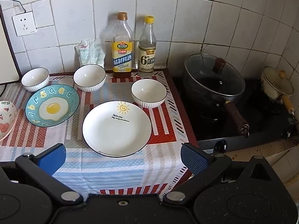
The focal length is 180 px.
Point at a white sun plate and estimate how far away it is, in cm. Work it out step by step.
Location: (116, 128)
Endpoints: (82, 129), (151, 129)
Span in pixels = 151 − 82 = 69 px
Physical span ≈ 19.9 cm
Depth = focal length × physical span / span in pixels = 180 × 19.9 / 69 = 51.9 cm
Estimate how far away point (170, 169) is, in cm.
48.3
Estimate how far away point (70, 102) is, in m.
0.608
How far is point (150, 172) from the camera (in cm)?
47.8
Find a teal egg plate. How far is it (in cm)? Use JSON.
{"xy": [53, 105], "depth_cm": 60.0}
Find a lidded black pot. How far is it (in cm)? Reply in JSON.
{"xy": [213, 82], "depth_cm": 54.2}
